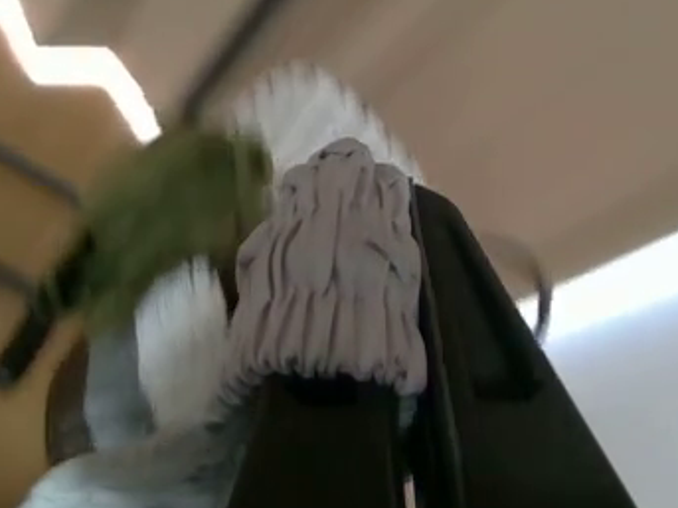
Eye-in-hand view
**What distance is the spot at [645, 483] from the camera at? Give it in centimetres.**
roughly 90.4 cm

**Give me the direct distance from the spot at [627, 301] to the spot at [655, 309]. Give it in centimetres.**
roughly 5.2 cm

**In this image, which is closer: the spot at [576, 236] or the spot at [8, 340]?**
the spot at [8, 340]

**Camera distance of the spot at [627, 301]? Give it in centimetres.**
roughly 105.2 cm

**Is it the spot at [586, 271] or the spot at [8, 473] that's farther from the camera?**
the spot at [586, 271]

